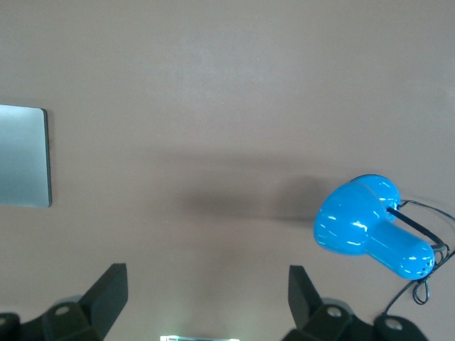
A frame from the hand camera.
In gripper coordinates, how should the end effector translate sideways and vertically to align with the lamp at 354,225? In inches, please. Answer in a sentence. It's 7.1 in right and 1.4 in down in the gripper's frame.
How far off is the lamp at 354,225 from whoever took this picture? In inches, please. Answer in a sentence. The lamp at 354,225 lies at roughly 14.4 in from the camera.
